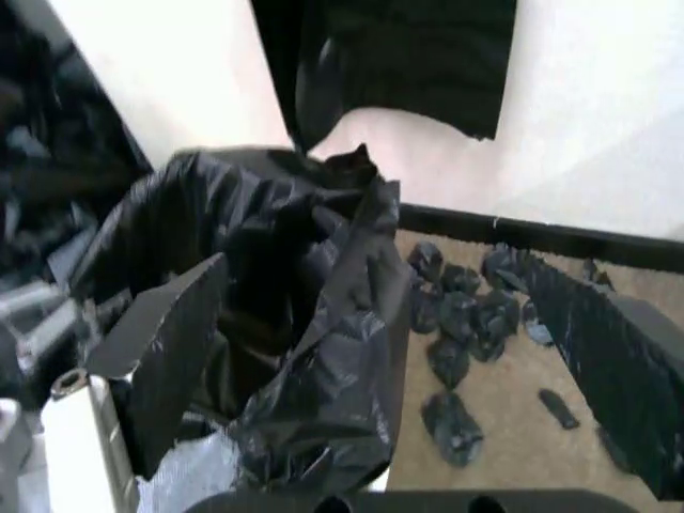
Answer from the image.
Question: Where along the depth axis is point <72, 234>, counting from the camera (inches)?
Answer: Approx. 29.2 in.

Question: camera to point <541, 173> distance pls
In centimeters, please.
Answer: Approx. 52.5 cm.

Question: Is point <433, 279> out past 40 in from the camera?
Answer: No.

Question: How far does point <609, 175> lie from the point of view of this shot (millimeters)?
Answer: Approx. 487 mm.

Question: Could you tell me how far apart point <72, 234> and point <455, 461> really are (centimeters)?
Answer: Approx. 82.8 cm.

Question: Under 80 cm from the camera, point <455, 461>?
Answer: Yes.

